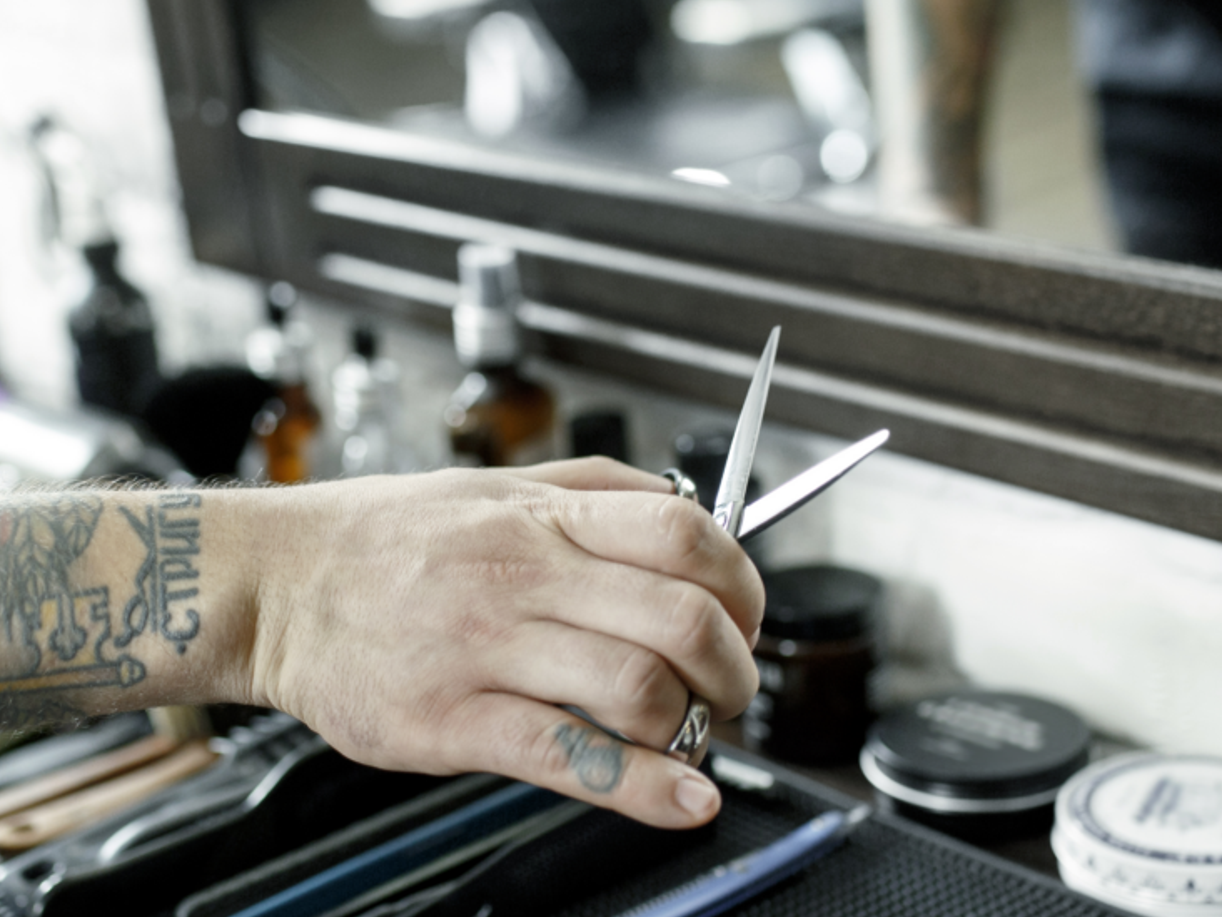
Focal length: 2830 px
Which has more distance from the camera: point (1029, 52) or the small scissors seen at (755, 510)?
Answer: Point (1029, 52) is farther.
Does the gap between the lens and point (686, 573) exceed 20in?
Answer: Yep.
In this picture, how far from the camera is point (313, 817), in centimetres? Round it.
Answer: It's about 108cm away.
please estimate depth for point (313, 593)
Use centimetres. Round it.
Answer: The camera is 91cm from point (313, 593).
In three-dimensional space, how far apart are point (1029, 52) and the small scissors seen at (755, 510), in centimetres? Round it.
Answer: It's about 51cm.
